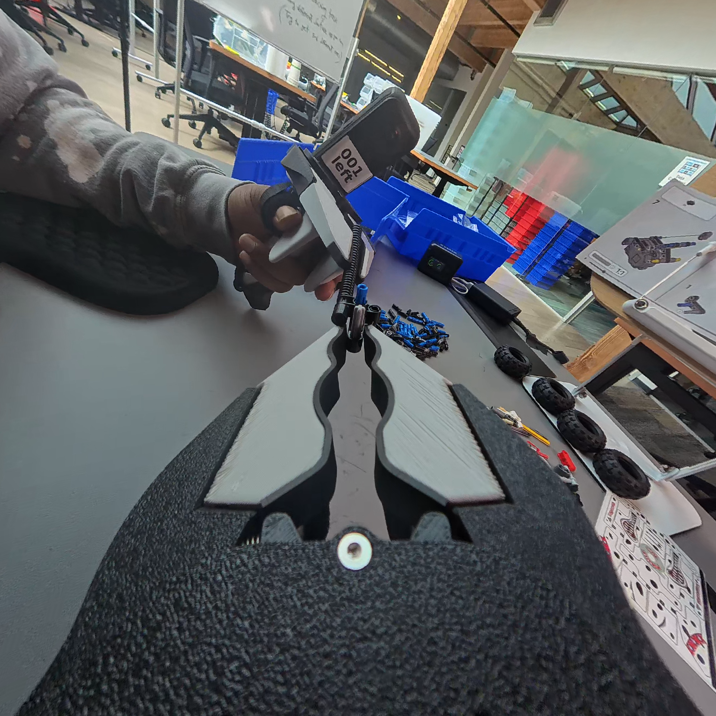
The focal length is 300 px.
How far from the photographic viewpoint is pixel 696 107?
2968 mm

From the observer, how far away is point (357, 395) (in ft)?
0.939

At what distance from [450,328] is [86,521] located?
0.460 metres

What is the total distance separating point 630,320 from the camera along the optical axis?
1.149 feet

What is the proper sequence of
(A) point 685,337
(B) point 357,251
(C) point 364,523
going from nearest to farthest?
(B) point 357,251 < (C) point 364,523 < (A) point 685,337

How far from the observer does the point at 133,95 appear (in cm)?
295.8

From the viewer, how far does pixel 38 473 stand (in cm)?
15.1

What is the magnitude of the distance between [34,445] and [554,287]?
19.412ft

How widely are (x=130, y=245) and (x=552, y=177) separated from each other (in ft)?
17.490

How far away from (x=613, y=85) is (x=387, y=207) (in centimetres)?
516.5

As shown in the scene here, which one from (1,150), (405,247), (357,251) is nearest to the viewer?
(357,251)

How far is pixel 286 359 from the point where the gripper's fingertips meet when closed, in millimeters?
147

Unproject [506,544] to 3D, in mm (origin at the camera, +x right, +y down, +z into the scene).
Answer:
(28, 35, 56)

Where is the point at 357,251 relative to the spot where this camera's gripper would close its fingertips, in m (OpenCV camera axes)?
(0.000, -0.049, 0.025)

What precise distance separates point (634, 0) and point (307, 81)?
4138mm

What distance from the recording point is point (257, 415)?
0.277 ft

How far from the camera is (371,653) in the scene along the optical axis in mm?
41

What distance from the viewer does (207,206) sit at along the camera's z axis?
10.71 inches

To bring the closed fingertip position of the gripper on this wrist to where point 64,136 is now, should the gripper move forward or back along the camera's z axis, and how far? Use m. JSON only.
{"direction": "forward", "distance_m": 0.099}

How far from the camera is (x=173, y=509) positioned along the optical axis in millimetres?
62

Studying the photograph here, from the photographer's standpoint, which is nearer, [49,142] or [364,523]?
[364,523]

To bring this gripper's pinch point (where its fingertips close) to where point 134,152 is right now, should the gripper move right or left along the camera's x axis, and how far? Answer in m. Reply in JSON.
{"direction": "left", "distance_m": 0.193}

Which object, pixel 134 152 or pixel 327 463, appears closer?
pixel 327 463

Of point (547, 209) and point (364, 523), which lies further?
point (547, 209)

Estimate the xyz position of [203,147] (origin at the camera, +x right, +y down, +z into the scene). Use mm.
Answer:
(-1389, -1884, 2694)

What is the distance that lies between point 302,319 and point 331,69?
240.8 centimetres

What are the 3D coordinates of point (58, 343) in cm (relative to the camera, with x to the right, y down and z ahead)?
(-20.3, -1.0, 20.3)
